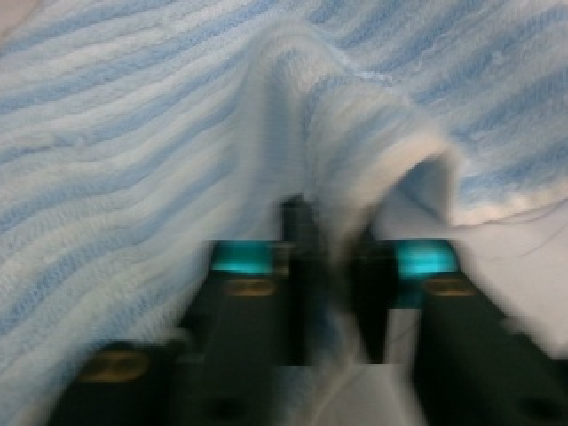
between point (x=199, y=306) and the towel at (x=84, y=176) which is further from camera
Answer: towel at (x=84, y=176)
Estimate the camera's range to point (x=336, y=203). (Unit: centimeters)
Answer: 9.8
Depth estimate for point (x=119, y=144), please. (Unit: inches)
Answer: 6.4
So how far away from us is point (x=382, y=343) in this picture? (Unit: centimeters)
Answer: 7.9
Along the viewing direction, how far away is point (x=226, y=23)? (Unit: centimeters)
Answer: 17.5
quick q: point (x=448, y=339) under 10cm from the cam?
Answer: yep
